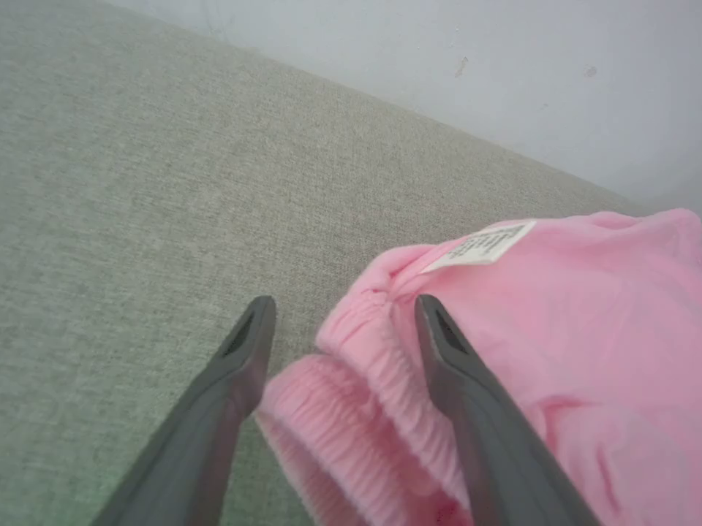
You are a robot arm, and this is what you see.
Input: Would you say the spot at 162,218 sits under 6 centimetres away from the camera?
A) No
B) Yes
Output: A
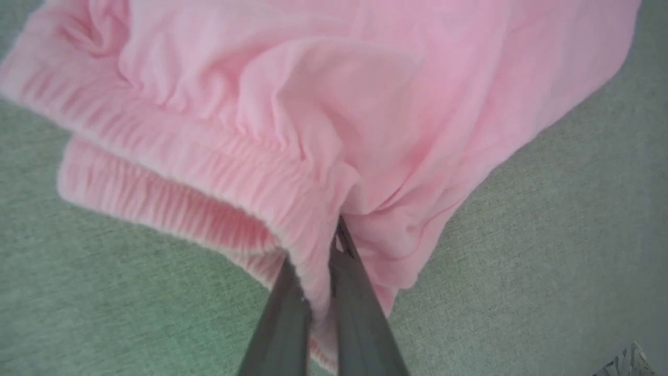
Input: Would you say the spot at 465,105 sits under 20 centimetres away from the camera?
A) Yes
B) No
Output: A
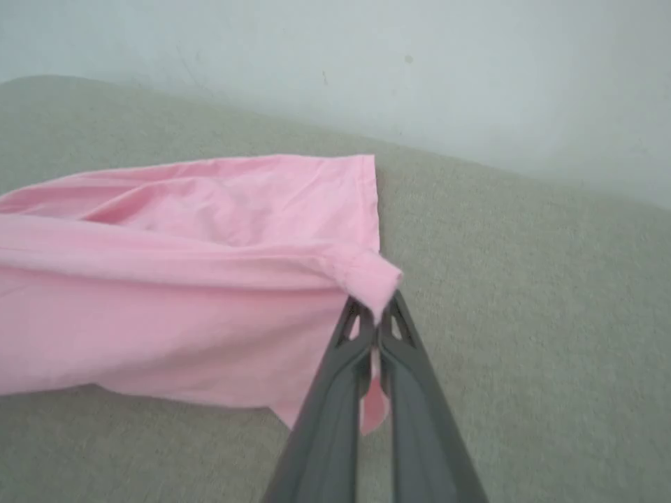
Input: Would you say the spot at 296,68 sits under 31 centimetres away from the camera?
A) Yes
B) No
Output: B
